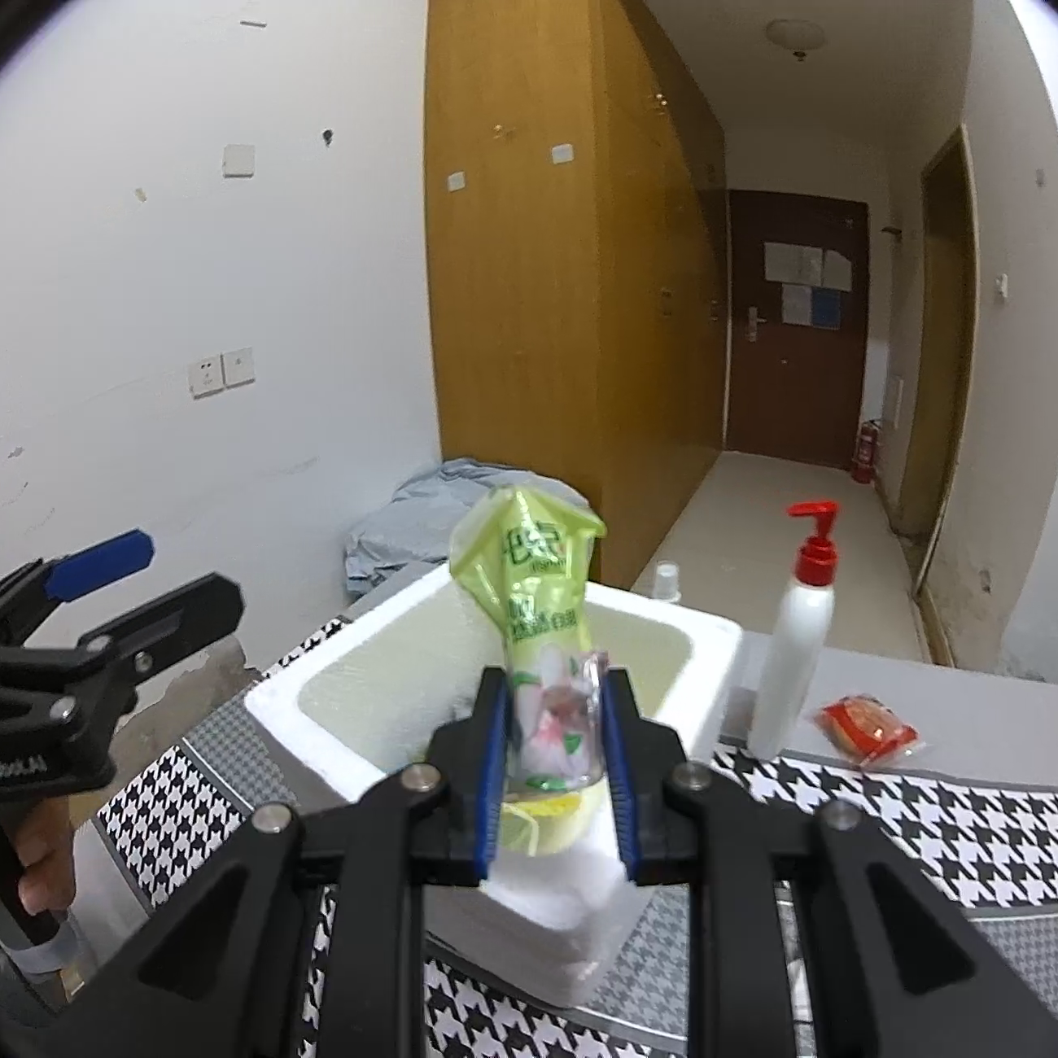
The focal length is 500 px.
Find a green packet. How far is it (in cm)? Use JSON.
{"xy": [522, 548], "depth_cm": 11.3}
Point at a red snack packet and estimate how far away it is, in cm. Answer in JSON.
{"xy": [858, 725], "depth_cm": 33.1}
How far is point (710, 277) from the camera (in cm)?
250.3
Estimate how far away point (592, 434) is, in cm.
140.2
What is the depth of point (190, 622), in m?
0.111
